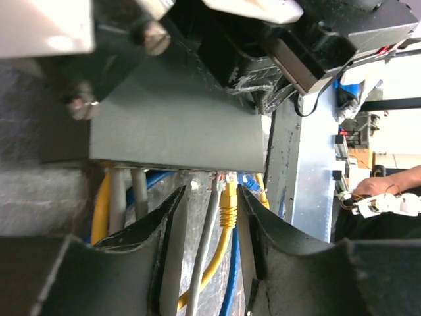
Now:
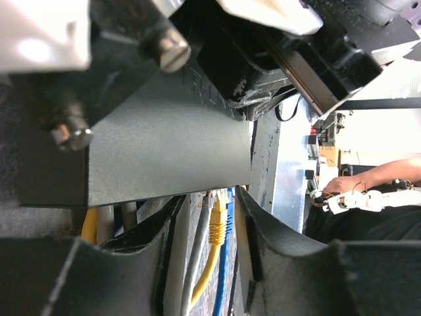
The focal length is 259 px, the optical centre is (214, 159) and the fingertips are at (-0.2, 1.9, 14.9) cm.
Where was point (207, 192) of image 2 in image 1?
[215, 175]
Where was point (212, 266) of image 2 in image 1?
[223, 249]
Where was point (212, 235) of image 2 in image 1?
[222, 218]
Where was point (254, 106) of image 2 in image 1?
[262, 98]
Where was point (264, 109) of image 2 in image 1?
[274, 102]
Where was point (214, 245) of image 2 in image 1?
[225, 228]
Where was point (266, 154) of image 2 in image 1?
[286, 149]
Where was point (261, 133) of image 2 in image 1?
[280, 128]
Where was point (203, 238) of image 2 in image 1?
[213, 220]
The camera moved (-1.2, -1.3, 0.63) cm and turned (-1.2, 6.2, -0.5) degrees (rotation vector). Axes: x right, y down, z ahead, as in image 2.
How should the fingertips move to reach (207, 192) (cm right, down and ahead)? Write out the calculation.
Same point in image 1: (215, 175)
Lens distortion: small
With the camera's turn undone = (215, 175) rotated by (1.2, -6.2, 0.5) degrees = (187, 170)
Disparity in y = 170 - 192 = -22 px
Pixels from centre = 170 - 159 = 11 px
Depth = (focal length · move down - pixels from centre · move ahead) / disparity = (259 · (-1.3) - 11 · 0.63) / (-22) = (-336.7 - 6.93) / (-22) = -343.63 / (-22) = 15.6 cm
Right of the camera = (x - centre x) · depth / focal length = (207 - 214) · 15.6 / 259 = -0.4 cm
Down from the camera = (y - centre y) · depth / focal length = (192 - 159) · 15.6 / 259 = 2.0 cm
From the fingertips = (right, down, depth) - fingertips = (-0.4, 2.0, 15.6) - (-0.2, 1.9, 14.9) = (-0.2, 0.1, 0.7) cm
Would closing now pinch that exact spot? yes
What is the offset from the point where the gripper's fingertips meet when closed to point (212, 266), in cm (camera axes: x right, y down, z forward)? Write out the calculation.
Same point in image 1: (223, 249)
Lens distortion: small
With the camera's turn undone = (223, 249) rotated by (1.2, -6.2, 0.5) degrees = (194, 243)
Disparity in y = 243 - 266 = -23 px
Pixels from centre = 243 - 159 = 84 px
Depth = (focal length · move down - pixels from centre · move ahead) / disparity = (259 · (-1.3) - 84 · 0.63) / (-23) = (-336.7 - 52.92) / (-23) = -389.62 / (-23) = 16.9 cm
Right of the camera = (x - centre x) · depth / focal length = (212 - 214) · 16.9 / 259 = -0.1 cm
Down from the camera = (y - centre y) · depth / focal length = (266 - 159) · 16.9 / 259 = 7.0 cm
From the fingertips = (right, down, depth) - fingertips = (-0.1, 7.0, 16.9) - (-0.2, 1.9, 14.9) = (0.1, 5.1, 2.0) cm
Would closing now pinch that exact spot? no
